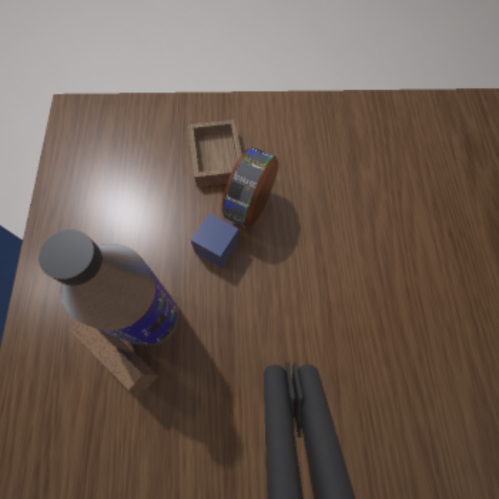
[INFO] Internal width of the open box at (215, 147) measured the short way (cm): 5.0
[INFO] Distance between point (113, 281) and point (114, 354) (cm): 11.1
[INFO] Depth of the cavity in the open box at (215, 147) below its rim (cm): 1.6
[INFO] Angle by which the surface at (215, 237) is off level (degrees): 0
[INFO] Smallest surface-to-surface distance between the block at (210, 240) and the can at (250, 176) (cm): 0.5
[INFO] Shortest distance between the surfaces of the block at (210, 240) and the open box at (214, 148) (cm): 6.1
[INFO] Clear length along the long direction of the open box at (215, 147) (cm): 6.9
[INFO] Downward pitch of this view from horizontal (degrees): 67
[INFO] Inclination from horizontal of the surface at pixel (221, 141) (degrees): 1
